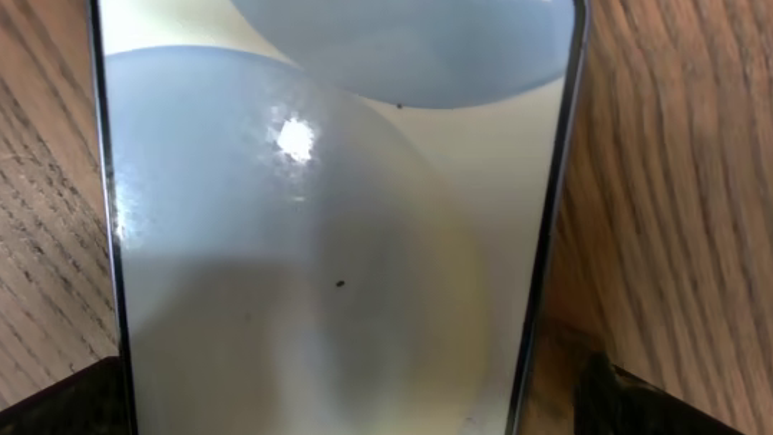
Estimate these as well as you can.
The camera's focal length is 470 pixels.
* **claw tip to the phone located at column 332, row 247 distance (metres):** 0.030
